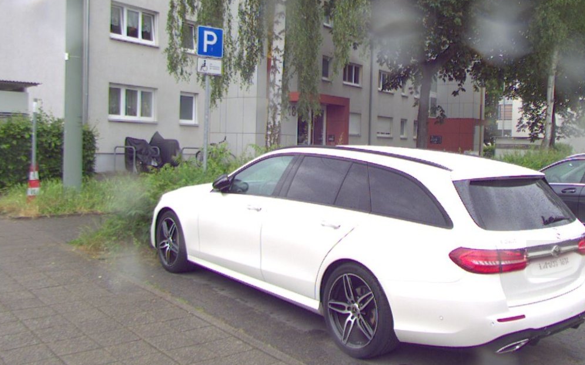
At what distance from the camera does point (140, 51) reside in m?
20.3

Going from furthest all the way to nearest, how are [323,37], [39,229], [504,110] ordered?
[504,110] > [323,37] > [39,229]

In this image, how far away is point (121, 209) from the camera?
7437mm

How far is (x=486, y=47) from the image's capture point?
26968 millimetres

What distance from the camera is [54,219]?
931cm

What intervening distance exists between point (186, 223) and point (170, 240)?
20.1 inches

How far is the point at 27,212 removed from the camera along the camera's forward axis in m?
9.42

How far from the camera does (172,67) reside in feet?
39.8

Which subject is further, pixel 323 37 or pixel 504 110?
pixel 504 110

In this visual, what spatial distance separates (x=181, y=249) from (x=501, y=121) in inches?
2426

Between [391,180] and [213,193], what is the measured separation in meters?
2.26

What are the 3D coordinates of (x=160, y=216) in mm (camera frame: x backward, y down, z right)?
(-6778, 378, -1511)

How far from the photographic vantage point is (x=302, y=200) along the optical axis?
4869 mm

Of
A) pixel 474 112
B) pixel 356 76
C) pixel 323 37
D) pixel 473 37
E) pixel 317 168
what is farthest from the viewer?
pixel 474 112

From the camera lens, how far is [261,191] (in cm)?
538

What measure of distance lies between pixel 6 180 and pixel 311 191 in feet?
33.3

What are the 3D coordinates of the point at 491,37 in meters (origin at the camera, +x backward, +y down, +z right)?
(-24.18, -5.93, 8.47)

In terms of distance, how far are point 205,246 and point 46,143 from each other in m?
8.57

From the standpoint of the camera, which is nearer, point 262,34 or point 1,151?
point 1,151

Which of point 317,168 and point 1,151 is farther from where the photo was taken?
point 1,151

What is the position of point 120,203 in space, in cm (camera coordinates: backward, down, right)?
(-799, 27, -231)

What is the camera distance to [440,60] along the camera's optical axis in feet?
78.1

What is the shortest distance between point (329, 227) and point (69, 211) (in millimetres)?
6579
